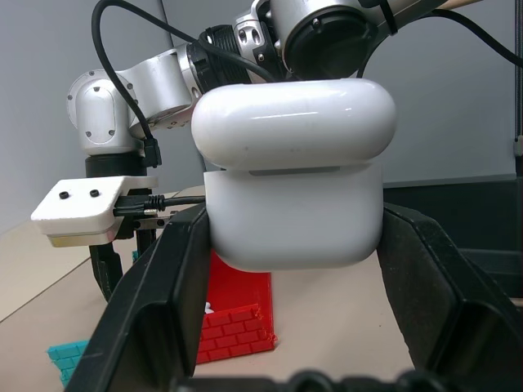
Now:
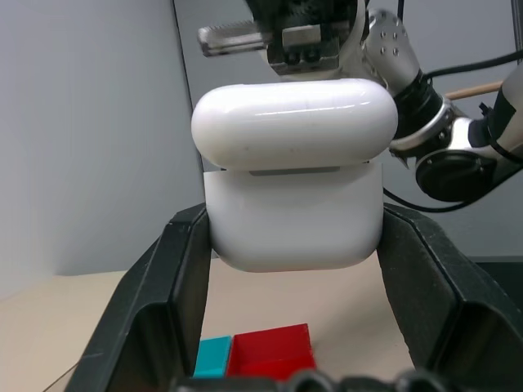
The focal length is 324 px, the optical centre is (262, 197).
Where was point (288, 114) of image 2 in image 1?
moved
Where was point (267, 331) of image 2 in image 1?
hidden
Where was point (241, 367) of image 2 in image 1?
hidden
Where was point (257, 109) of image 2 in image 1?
moved
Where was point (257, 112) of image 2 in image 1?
moved
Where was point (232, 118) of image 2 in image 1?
moved
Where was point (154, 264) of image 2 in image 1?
on the gripper
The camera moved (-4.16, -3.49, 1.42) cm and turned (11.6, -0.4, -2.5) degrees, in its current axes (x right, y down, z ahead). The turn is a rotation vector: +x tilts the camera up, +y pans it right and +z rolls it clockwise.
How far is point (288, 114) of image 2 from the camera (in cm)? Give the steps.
Same point in image 1: it moved, so can't triangulate
Depth by eye ≈ 7.3 cm
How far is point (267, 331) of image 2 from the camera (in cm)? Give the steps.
Same point in image 1: hidden, so can't triangulate
Depth by eye ≈ 30.5 cm
